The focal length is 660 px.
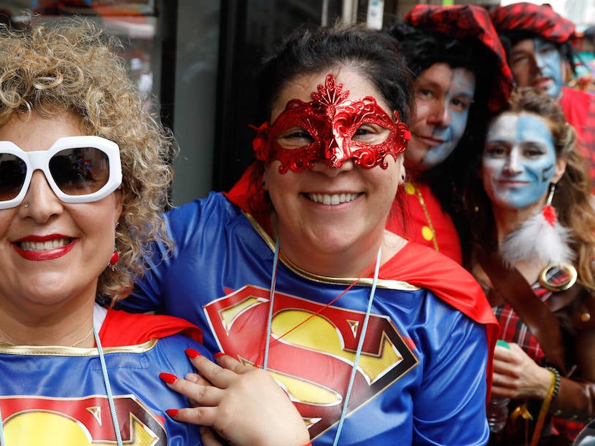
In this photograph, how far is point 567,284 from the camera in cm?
237

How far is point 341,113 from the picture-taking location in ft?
5.51

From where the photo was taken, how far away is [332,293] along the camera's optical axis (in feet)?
5.75

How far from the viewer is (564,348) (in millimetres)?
2429

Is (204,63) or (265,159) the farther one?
(204,63)

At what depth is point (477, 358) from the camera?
176 centimetres

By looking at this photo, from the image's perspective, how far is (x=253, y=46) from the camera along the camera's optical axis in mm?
3777

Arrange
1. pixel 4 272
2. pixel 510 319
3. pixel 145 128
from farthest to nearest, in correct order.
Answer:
pixel 510 319 → pixel 145 128 → pixel 4 272

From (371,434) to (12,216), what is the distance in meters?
0.99

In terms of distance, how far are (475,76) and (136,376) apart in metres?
1.83

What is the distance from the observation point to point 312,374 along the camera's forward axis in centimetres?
168

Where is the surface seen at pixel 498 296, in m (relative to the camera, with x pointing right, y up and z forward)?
(0.71, -0.26, 2.45)

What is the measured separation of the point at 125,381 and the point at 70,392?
13 centimetres

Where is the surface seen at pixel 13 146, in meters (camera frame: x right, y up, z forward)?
(-0.57, 0.16, 1.28)

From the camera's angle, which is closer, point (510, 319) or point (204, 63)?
point (510, 319)

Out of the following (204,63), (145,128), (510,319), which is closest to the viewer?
(145,128)

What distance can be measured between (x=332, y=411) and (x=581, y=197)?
1.58 metres

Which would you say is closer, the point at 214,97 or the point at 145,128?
the point at 145,128

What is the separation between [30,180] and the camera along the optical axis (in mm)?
1284

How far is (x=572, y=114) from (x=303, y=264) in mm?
2576

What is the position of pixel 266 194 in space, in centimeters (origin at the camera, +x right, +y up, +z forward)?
(-9, 8, 194)

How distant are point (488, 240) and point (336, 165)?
1.18 metres

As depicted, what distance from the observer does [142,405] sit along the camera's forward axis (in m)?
1.40
